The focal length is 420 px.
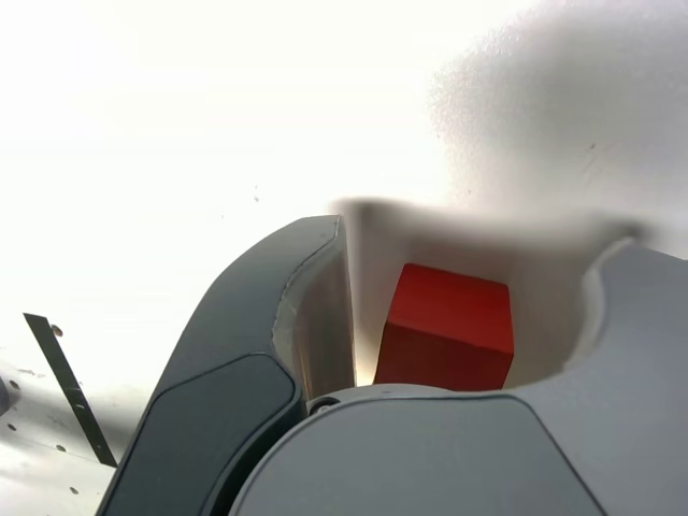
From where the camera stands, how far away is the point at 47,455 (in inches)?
14.22

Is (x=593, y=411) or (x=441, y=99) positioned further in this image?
(x=441, y=99)

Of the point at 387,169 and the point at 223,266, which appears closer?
the point at 387,169

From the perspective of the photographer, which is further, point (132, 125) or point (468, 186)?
point (132, 125)

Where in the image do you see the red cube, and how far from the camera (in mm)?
(446,328), 130 mm

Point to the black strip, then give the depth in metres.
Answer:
(70,388), 0.295 metres

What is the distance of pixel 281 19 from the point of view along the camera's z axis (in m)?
0.14

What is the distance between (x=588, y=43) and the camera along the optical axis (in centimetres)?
11.4

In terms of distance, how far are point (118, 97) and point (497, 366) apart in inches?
6.84

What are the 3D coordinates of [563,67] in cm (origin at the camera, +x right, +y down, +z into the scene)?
(6.4, -5.5, 11.9)

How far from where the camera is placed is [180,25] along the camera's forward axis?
0.483ft

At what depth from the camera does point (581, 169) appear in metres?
0.13

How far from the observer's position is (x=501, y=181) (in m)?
0.14

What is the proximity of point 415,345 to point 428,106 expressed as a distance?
7.6 cm

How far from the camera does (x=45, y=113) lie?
0.18 metres

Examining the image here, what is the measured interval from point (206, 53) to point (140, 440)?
13.3 cm

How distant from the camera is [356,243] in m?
0.17

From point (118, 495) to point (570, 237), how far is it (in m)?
0.14

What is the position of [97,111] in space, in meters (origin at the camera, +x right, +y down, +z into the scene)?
(-0.103, -0.062, 0.176)
